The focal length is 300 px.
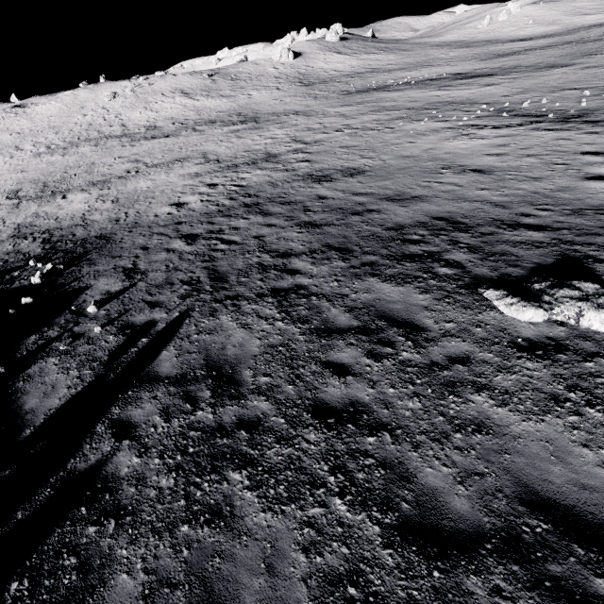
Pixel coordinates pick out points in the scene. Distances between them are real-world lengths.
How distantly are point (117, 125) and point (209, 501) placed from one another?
52.1m

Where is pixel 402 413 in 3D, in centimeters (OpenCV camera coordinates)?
(169, 188, 508)

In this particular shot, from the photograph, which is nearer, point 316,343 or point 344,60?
point 316,343

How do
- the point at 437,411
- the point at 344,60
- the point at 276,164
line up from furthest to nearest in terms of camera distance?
the point at 344,60 → the point at 276,164 → the point at 437,411

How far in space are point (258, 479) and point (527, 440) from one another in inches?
158

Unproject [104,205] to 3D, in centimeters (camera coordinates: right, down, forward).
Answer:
(-1290, -631, 1970)

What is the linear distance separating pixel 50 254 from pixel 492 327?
1741 centimetres

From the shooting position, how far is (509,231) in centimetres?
958

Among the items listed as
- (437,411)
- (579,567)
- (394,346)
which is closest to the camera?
(579,567)

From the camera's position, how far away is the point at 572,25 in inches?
2628

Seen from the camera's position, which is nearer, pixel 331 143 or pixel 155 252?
pixel 155 252

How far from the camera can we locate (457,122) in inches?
837

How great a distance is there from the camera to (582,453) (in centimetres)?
420

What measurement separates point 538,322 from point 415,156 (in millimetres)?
14101

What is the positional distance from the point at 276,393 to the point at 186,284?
542cm

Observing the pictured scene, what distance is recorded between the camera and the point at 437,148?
17641mm

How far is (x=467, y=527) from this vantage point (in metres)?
3.71

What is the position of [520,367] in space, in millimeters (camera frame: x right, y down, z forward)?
(3951, 1186, 5461)

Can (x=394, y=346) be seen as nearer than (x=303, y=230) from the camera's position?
Yes

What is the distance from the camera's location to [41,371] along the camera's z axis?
22.9 ft

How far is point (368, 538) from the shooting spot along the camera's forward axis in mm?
3725

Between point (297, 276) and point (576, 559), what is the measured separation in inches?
295

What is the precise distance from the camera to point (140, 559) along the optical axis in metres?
3.81
